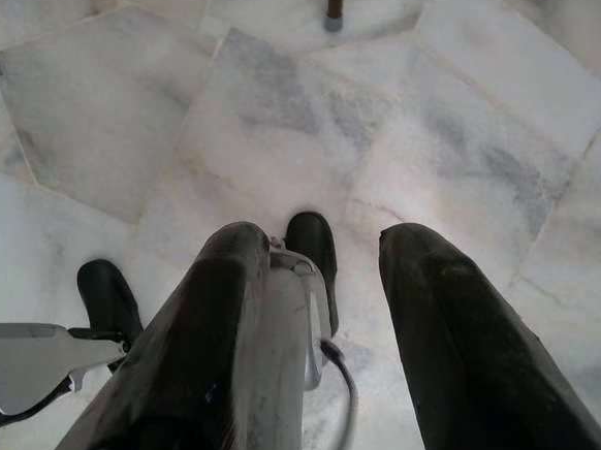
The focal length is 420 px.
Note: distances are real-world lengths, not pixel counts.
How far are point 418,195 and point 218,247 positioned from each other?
57.3 cm

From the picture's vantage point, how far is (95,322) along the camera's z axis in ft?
1.95

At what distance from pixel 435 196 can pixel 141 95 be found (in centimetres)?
46.5

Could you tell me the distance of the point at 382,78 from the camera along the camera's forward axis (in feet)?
1.97

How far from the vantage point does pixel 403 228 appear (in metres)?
0.10

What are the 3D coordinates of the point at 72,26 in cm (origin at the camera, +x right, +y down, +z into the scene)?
(-34.3, -29.9, 61.2)

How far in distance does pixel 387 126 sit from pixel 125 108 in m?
0.39

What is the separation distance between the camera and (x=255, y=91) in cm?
60.9

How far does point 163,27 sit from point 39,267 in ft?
1.36

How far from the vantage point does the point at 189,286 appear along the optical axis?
0.223ft

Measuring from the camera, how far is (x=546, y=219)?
614 mm

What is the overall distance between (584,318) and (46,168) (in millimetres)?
848

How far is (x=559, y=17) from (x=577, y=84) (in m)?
0.10

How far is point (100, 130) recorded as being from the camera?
2.046ft

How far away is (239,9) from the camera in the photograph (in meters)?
0.60

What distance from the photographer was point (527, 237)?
0.62 meters

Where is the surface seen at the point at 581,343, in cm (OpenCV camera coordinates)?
(42.6, 17.9, 62.9)

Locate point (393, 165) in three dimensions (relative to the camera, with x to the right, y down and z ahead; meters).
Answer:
(0.138, -0.089, 0.614)
